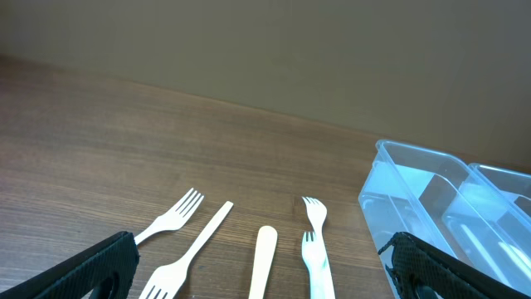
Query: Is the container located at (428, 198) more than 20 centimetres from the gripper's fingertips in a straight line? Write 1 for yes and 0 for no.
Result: 1
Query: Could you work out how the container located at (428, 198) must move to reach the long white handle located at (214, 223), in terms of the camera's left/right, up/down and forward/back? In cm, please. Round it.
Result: left by 31, down by 1, back by 10
